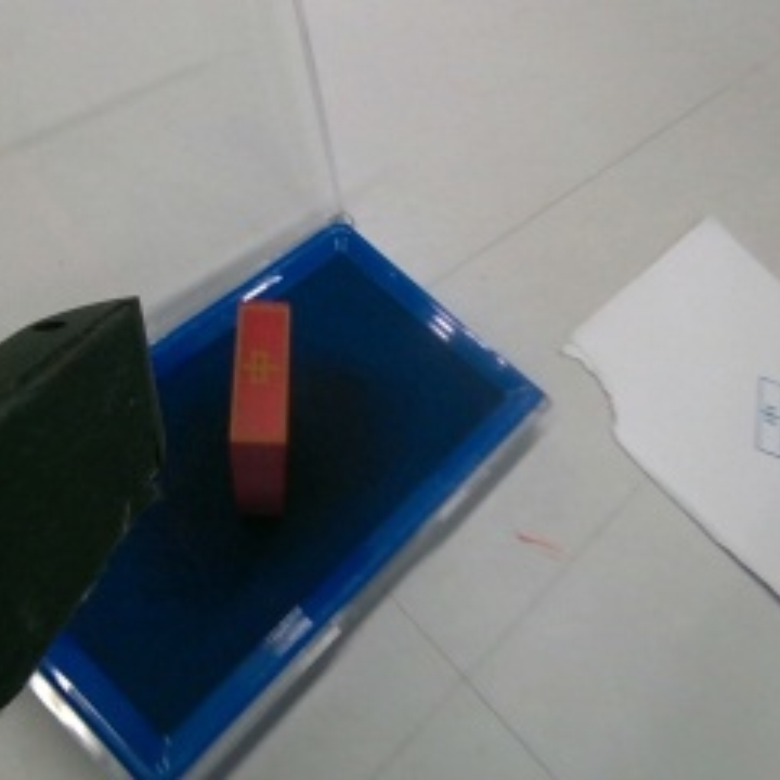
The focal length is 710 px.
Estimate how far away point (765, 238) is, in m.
0.281
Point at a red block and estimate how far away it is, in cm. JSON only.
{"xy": [261, 401], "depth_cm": 14.6}
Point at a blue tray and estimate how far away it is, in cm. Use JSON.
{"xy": [453, 333], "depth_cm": 20.4}
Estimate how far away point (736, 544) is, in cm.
20.9
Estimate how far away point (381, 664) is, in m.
0.171
